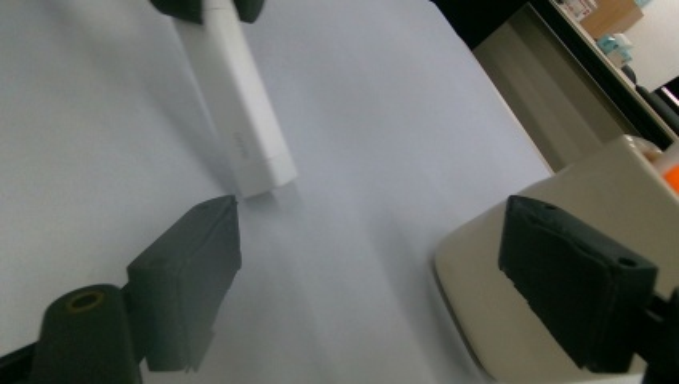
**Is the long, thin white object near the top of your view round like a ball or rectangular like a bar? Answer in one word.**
Rectangular

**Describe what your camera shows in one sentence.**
Your two dark gripper fingers are open over a pale grey surface, with a slim white bar held by something dark at the top and a cream-coloured container with something orange in it on the right.

**the depth at the spot seen at (593,175) (inches)? Round it.**
5 inches

**Could you estimate how much farther the point at (316,140) is from the camera than the point at (638,196) (inches)? Round it.**
3 inches

**Can you tell me which is farther away, the point at (399,37) or the point at (359,264)?**
the point at (399,37)

**Of the point at (431,348) and the point at (277,316), which has the smaller depth?**
the point at (277,316)

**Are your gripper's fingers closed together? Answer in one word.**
No

